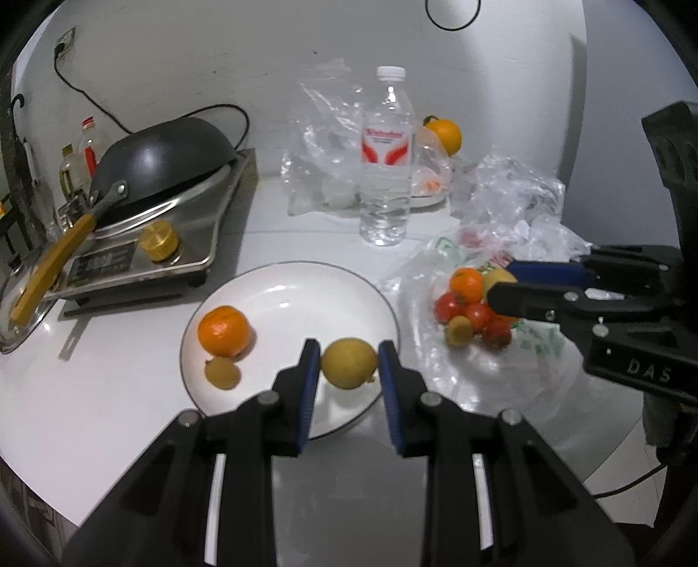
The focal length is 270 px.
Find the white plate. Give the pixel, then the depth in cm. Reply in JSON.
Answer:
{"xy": [288, 284], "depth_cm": 26.3}

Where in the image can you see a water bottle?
(386, 162)

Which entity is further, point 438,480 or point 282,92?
point 282,92

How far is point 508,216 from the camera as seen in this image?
291 mm

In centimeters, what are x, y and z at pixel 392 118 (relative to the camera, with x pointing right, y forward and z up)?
(4.9, 24.8, 17.6)

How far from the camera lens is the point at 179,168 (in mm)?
307

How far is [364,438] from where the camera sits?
0.164 meters

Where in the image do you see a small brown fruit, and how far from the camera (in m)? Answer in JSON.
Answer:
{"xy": [223, 373], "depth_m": 0.173}

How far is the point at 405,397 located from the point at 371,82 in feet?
2.099

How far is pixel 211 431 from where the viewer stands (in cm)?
6.4

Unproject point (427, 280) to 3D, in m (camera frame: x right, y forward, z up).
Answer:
(0.079, 0.255, 0.001)

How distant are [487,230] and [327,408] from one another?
0.266 m

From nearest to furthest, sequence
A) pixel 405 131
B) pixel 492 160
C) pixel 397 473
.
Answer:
pixel 397 473
pixel 405 131
pixel 492 160

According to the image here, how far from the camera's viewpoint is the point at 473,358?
212 mm

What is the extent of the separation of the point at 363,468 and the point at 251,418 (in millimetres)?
123

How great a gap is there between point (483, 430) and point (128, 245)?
0.343 m

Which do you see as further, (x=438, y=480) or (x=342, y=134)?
(x=342, y=134)

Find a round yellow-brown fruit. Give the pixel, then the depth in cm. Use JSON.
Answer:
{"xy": [349, 365], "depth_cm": 11.1}

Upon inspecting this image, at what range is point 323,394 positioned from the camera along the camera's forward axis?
7.32 inches

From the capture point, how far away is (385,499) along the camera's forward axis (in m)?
0.128

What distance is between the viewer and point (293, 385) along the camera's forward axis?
8.7 centimetres

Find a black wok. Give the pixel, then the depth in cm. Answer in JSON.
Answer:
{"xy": [162, 153], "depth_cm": 28.8}
